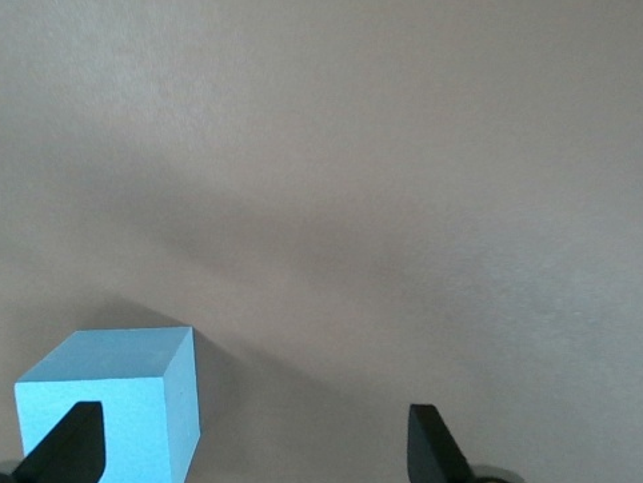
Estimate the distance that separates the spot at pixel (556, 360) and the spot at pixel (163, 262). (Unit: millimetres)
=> About 206 millimetres.
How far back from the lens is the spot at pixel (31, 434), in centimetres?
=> About 19.8 centimetres.
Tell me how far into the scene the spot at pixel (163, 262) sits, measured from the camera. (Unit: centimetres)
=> About 25.1 centimetres.
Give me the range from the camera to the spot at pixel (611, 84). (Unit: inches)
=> About 9.9 inches.
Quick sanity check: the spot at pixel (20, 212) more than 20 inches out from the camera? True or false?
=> False.
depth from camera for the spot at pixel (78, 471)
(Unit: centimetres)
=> About 13.0 centimetres.
